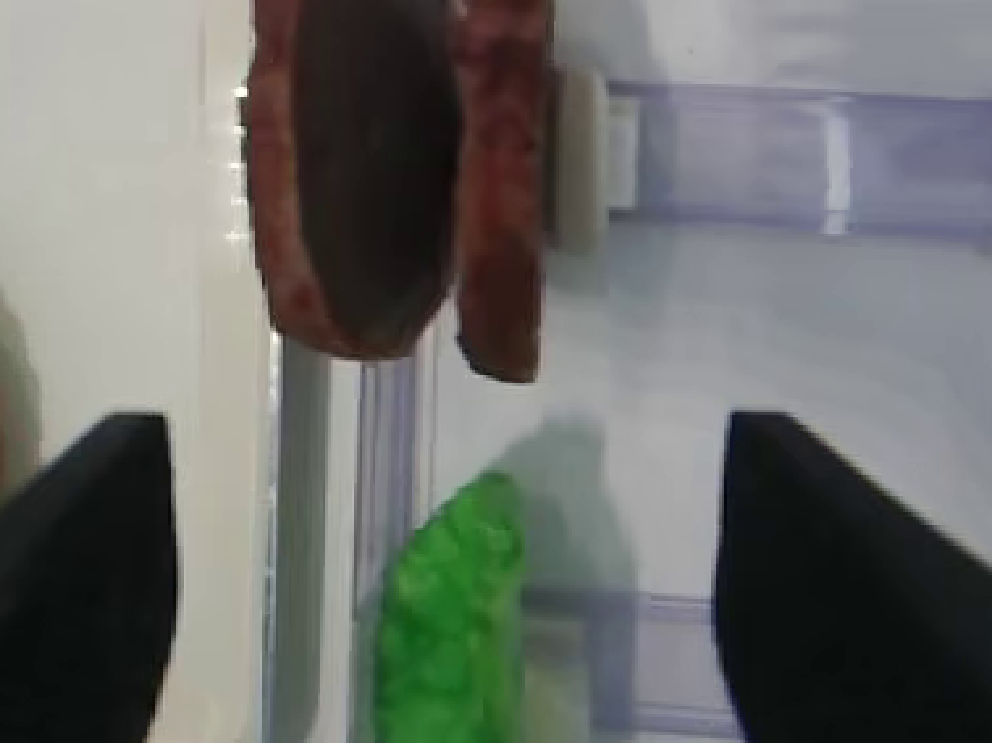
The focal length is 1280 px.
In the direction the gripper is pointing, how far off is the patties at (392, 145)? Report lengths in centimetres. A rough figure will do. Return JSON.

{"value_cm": 14}

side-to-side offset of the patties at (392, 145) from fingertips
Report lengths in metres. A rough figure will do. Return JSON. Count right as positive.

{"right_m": -0.01}

